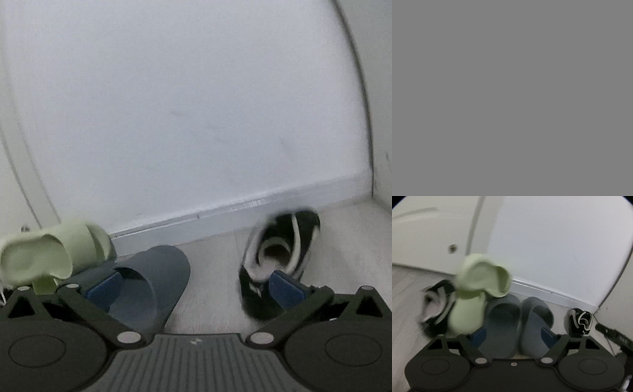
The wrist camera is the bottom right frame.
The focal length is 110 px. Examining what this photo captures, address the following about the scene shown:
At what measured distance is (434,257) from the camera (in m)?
0.416

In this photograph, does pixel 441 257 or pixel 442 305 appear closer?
pixel 442 305

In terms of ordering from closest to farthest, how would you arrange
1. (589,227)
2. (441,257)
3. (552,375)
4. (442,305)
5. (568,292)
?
(552,375), (442,305), (589,227), (441,257), (568,292)

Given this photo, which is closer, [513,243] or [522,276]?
[513,243]

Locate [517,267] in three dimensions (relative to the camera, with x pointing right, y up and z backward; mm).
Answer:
(11, 154, -479)

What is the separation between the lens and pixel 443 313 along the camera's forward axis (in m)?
0.269

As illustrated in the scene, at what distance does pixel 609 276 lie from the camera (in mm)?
485

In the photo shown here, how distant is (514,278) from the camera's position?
51.7 centimetres

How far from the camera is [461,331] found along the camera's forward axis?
302 millimetres

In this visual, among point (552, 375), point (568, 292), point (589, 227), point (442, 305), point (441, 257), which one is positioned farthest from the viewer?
point (568, 292)

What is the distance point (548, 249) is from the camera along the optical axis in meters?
0.422

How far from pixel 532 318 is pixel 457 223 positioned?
478mm

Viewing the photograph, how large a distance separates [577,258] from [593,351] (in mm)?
504

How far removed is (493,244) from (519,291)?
0.863 feet

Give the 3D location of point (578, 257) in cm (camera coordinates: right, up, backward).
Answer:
(29.0, 20.7, -43.7)

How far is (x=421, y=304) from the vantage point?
324mm

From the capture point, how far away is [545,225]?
35.1cm

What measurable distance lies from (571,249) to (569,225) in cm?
11.0

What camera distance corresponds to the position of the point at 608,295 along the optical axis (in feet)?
1.857

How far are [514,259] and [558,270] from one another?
0.686 ft

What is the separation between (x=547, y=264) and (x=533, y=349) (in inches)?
14.08

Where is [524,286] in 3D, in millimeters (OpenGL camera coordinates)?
(45, 77, -546)

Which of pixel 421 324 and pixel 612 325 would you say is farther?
pixel 612 325
